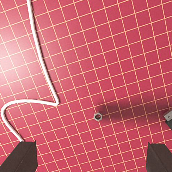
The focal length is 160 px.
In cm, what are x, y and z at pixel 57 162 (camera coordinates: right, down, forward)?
(-3.8, 10.3, 21.3)

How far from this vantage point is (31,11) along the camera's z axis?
6.59 inches

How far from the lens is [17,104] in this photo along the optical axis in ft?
0.64

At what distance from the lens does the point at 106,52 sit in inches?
6.97

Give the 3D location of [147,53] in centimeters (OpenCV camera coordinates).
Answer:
(6.9, -3.6, 17.6)

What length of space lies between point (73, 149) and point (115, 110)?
0.08 metres

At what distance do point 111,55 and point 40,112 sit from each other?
0.357ft

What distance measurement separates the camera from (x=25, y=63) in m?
0.18

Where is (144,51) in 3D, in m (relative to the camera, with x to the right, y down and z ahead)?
(0.065, -0.039, 0.175)

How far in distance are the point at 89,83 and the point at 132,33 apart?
73mm

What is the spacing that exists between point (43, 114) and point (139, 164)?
0.470 ft

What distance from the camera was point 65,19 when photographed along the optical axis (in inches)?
6.71

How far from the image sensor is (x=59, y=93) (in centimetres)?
19.0

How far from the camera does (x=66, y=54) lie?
17.9 centimetres

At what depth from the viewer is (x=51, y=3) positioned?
167 mm

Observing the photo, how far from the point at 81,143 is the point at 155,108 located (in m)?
0.10

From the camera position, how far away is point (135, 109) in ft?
0.63
